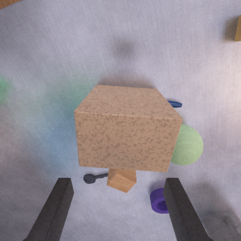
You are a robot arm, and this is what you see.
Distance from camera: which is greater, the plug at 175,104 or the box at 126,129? the plug
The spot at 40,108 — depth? 20.0 cm
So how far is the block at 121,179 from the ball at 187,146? 10.5 cm
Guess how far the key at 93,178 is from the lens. 25.7 cm
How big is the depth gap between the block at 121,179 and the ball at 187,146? 4.3 cm
